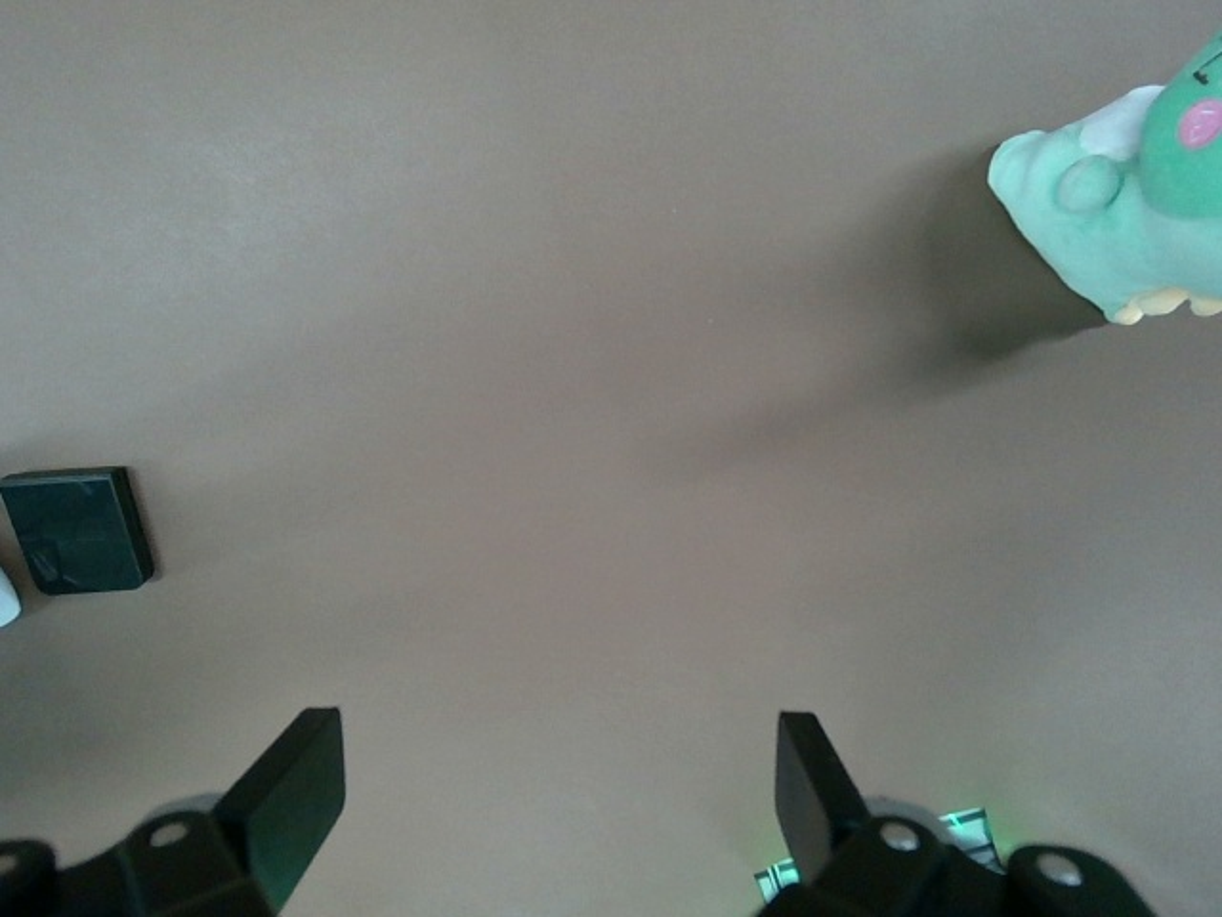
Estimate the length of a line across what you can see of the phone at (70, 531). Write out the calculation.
Actual size ≈ 7.7 cm
Opposite edges: (18, 537), (142, 524)
Apparent size = √((142 - 18)² + (537 - 524)²) = 125 px
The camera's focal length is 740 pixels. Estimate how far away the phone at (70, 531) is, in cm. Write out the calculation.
Depth = focal length · actual size / apparent size = 740 · 7.7 / 125 = 45.6 cm
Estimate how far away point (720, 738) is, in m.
0.566
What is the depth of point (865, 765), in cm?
57.8
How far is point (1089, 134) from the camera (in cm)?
36.1
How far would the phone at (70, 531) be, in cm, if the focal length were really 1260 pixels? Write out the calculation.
Depth = focal length · actual size / apparent size = 1260 · 7.7 / 125 = 77.6 cm
